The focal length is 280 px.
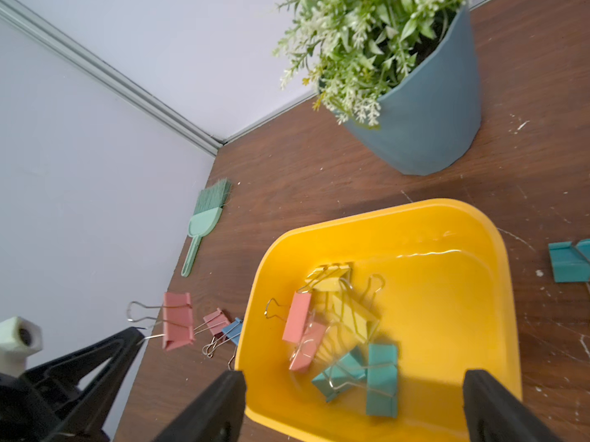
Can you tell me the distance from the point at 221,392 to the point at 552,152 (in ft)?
0.954

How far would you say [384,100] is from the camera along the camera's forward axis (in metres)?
0.195

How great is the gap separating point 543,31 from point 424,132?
0.197 meters

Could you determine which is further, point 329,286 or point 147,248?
point 147,248

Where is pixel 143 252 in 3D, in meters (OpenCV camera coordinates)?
(-0.313, 0.063, 0.658)

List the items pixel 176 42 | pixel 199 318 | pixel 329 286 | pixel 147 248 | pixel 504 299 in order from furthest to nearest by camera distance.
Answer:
pixel 147 248 → pixel 176 42 → pixel 199 318 → pixel 329 286 → pixel 504 299

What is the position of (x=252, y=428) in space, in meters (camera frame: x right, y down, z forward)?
(-0.046, 0.221, 0.324)

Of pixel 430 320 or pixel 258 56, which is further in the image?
pixel 258 56

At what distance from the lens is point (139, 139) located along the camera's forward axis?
687mm

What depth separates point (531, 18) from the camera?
0.902 feet

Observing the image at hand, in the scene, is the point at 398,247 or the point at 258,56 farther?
the point at 258,56

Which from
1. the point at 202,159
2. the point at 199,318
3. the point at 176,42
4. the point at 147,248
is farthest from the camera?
the point at 202,159

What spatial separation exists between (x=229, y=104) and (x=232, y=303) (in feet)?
1.373

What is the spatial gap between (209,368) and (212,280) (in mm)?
144

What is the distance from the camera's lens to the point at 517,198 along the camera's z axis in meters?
0.214

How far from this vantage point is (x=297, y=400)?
0.897 feet

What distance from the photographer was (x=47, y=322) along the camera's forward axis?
1.819 ft

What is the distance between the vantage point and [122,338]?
0.294 metres

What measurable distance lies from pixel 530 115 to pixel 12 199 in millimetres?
759

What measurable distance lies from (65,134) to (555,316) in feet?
2.552

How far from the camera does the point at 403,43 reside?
183 millimetres

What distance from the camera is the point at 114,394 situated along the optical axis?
0.906ft

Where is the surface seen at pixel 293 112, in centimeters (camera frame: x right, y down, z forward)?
(0.4, -20.5, 58.1)
